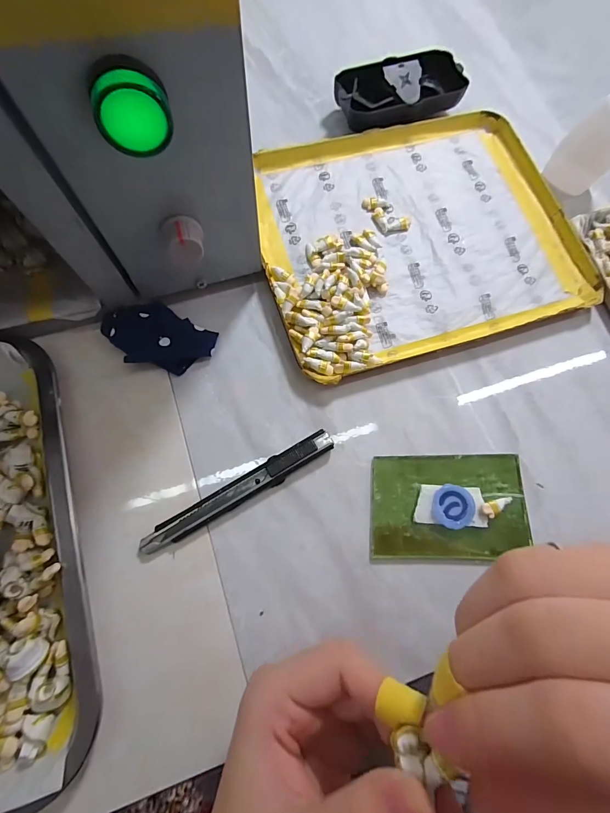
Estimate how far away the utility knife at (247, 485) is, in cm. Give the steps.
Opposite edges: (138, 552), (332, 437)
Physical size across the view ≈ 14.6 cm
Size in the image = √((332 - 138)² + (552 - 437)²) = 226 px
Focal length ≈ 360 px
Depth = focal length × physical size / size in the image = 360 × 14.6 / 226 = 23.3 cm
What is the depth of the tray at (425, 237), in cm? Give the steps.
Opposite edges: (268, 283), (554, 197)
Physical size across the view ≈ 23.7 cm
Size in the image = √((554 - 268)² + (283 - 197)²) = 299 px
Depth = focal length × physical size / size in the image = 360 × 23.7 / 299 = 28.5 cm
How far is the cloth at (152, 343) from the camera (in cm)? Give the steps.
Opposite edges: (102, 318), (215, 347)
Physical size across the view ≈ 8.3 cm
Size in the image = √((215 - 102)² + (347 - 318)²) = 117 px
Depth = focal length × physical size / size in the image = 360 × 8.3 / 117 = 25.5 cm
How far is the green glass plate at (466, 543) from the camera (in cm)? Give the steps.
Opposite edges: (370, 511), (526, 507)
Physical size across the view ≈ 10.3 cm
Size in the image = √((526 - 370)² + (511 - 507)²) = 156 px
Depth = focal length × physical size / size in the image = 360 × 10.3 / 156 = 23.8 cm
